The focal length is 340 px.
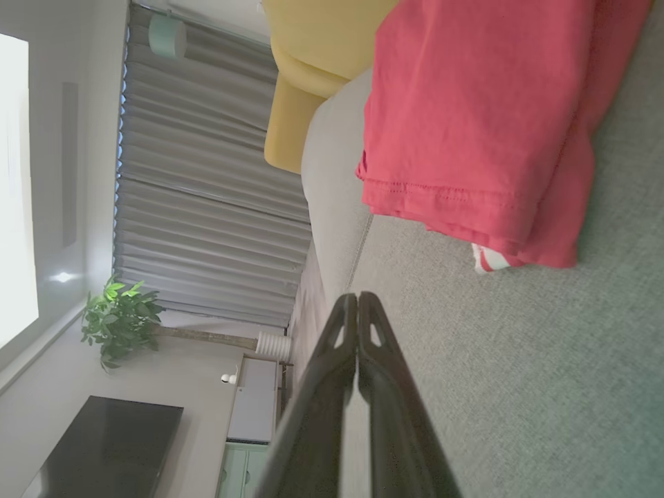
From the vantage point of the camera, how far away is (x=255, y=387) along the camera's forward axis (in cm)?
283.4

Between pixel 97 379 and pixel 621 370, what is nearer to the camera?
pixel 621 370

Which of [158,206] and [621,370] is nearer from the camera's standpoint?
[621,370]

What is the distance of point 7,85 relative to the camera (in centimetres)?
229.4

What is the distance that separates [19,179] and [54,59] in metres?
1.03

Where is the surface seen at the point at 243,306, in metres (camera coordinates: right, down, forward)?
(-1.091, 0.708, 4.236)

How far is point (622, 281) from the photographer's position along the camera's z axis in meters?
0.11

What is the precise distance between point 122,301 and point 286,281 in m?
1.67

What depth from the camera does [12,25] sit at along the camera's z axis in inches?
91.76

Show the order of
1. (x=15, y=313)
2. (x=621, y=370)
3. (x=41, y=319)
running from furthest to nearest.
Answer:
1. (x=41, y=319)
2. (x=15, y=313)
3. (x=621, y=370)

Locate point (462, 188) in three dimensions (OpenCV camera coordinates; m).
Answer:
(0.061, -0.028, 0.158)

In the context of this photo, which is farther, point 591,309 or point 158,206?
point 158,206

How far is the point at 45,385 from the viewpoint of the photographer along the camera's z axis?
9.001 ft

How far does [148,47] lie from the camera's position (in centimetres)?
326.5

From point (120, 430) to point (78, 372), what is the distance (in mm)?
854

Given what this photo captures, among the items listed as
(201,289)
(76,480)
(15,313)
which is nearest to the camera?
(76,480)

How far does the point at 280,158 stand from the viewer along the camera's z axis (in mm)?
2844

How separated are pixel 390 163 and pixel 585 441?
0.548ft

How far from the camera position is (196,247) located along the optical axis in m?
3.94

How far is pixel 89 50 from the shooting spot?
126.62 inches

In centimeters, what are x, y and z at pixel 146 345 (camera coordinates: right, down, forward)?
(-185.2, 96.7, 343.3)

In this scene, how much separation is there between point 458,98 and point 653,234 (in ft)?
0.32

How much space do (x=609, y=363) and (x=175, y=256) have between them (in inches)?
168.01
